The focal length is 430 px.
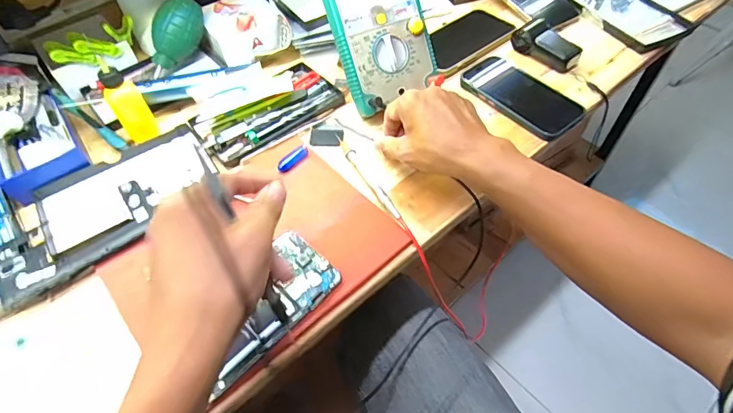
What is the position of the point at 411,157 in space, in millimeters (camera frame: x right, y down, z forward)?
(44, -47, 407)

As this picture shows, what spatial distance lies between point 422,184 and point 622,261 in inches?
7.97

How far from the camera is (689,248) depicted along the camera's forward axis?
309 mm

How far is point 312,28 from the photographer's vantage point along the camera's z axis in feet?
1.885

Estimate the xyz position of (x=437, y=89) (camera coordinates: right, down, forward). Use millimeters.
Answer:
(68, -112, 408)

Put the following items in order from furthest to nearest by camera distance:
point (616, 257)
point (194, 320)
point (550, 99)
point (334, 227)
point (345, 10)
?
point (550, 99) > point (345, 10) > point (334, 227) > point (616, 257) > point (194, 320)

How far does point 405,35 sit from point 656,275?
13.90 inches

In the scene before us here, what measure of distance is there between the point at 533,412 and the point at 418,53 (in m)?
0.879

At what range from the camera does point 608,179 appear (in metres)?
1.746

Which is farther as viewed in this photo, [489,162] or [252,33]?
[252,33]

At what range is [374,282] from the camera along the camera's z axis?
401 mm

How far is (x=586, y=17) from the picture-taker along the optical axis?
638mm

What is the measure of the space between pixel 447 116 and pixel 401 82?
13.1 cm

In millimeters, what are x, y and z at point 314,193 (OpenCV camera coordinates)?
(-55, -14, 453)

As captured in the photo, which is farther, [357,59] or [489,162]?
[357,59]

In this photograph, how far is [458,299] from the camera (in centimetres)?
102.5

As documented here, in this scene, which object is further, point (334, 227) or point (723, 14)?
point (723, 14)

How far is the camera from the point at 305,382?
0.819 metres

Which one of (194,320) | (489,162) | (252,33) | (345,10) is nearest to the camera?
(194,320)

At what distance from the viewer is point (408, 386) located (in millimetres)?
479

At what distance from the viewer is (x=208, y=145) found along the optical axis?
0.487 metres

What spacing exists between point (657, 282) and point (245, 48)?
1.827ft

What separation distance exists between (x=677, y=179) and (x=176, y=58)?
1.875m
